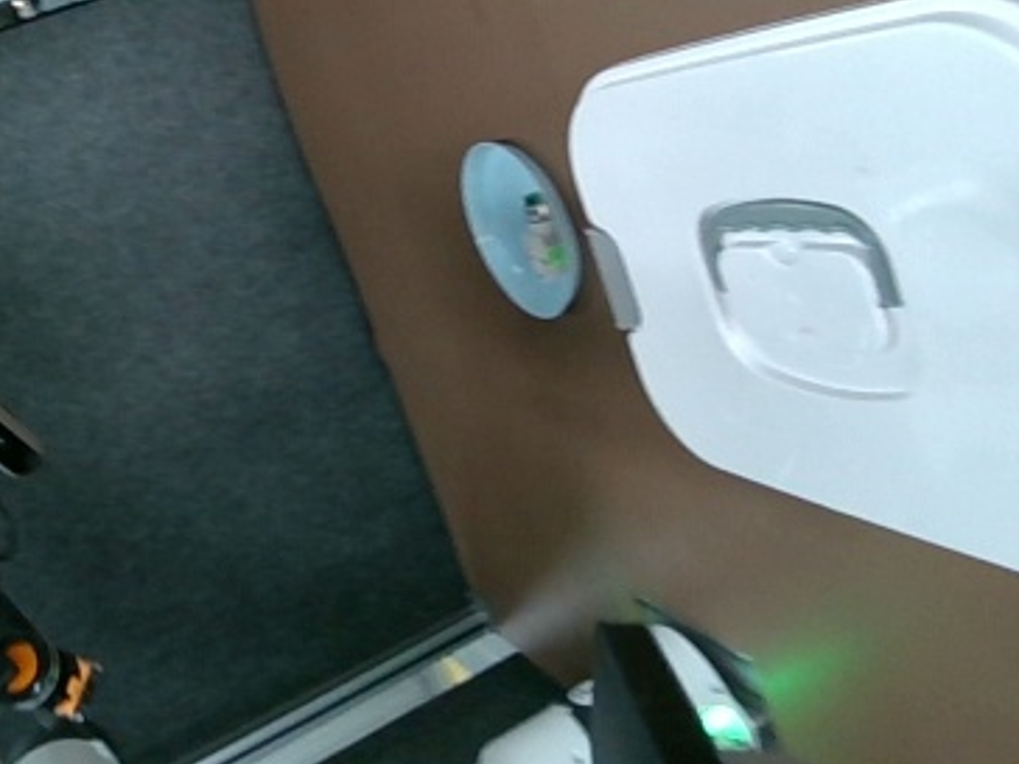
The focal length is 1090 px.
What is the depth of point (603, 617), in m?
1.281
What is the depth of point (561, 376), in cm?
113.3
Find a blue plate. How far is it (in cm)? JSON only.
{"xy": [522, 225], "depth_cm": 104.1}
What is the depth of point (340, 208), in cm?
162.3
